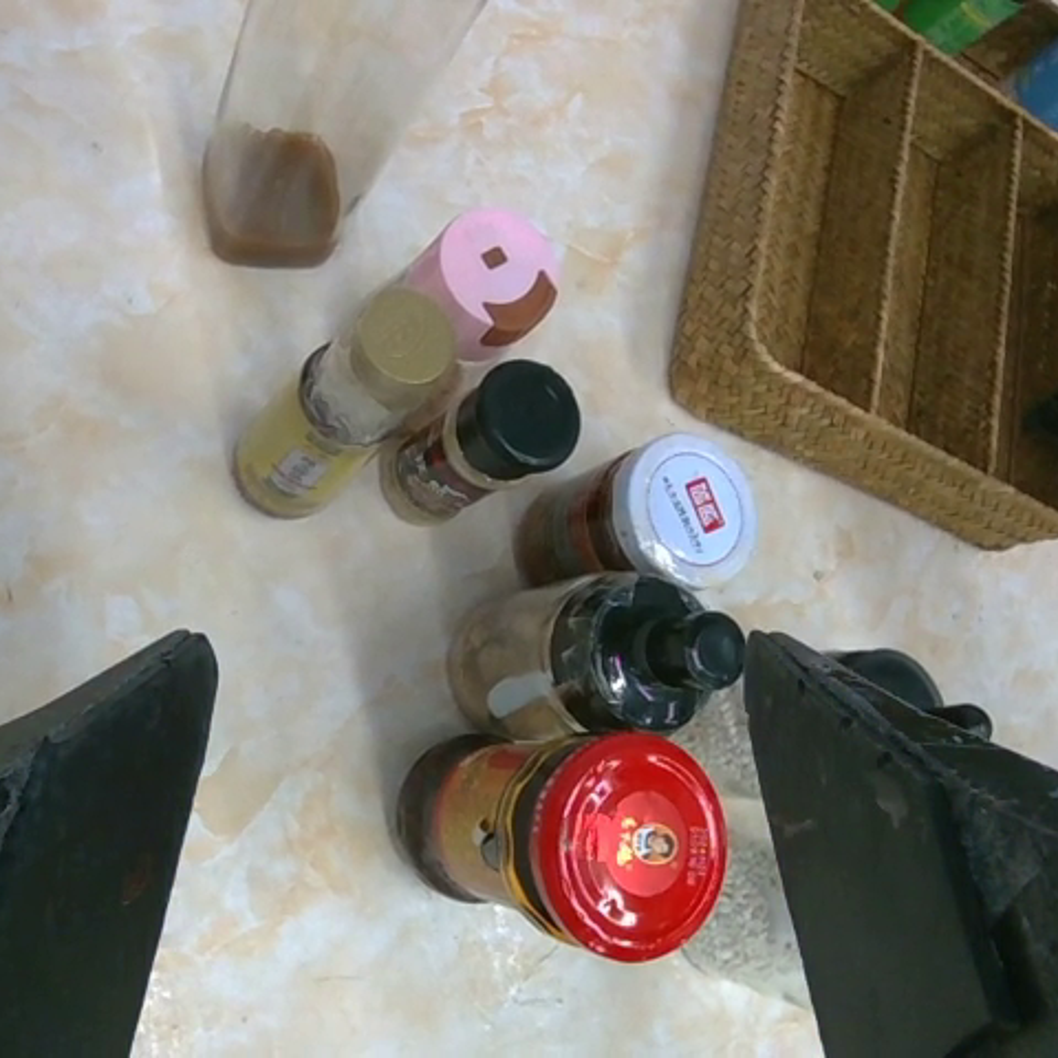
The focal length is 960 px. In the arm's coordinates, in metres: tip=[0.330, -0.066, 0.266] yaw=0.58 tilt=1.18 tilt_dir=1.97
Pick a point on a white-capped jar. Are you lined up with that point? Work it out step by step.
White-capped jar: at (655, 516)
Spot straight below the gripper: (224, 735)
Offset right in the image ≈ 0.137 m
Offset up in the image ≈ 0.079 m
Image right, in the arm's axes = (cos(yaw), sin(yaw)) = (cos(0.58), sin(0.58)) = (0.836, 0.548)
Image up, in the arm's axes = (-sin(yaw), cos(yaw)) = (-0.548, 0.836)
Move = offset right × image right + offset up × image up = 0.137 × (0.836, 0.548) + 0.079 × (-0.548, 0.836) = (0.071, 0.141) m
Goal = tip + move = (0.330, -0.066) + (0.071, 0.141) = (0.401, 0.075) m
Distance to move = √(0.071² + 0.141²) = 0.158 m
Lined up (within 0.02 m)? 0.158 ≥ 0.02, so no
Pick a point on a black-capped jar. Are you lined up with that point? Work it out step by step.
Black-capped jar: at (508, 430)
Spot straight below the gripper: (224, 735)
Offset right in the image ≈ 0.072 m
Offset up in the image ≈ 0.099 m
Image right, in the arm's axes = (cos(yaw), sin(yaw)) = (cos(0.58), sin(0.58)) = (0.836, 0.548)
Image up, in the arm's axes = (-sin(yaw), cos(yaw)) = (-0.548, 0.836)
Move = offset right × image right + offset up × image up = 0.072 × (0.836, 0.548) + 0.099 × (-0.548, 0.836) = (0.006, 0.122) m
Goal = tip + move = (0.330, -0.066) + (0.006, 0.122) = (0.336, 0.056) m
Distance to move = √(0.006² + 0.122²) = 0.122 m
Lined up (within 0.02 m)? 0.122 ≥ 0.02, so no
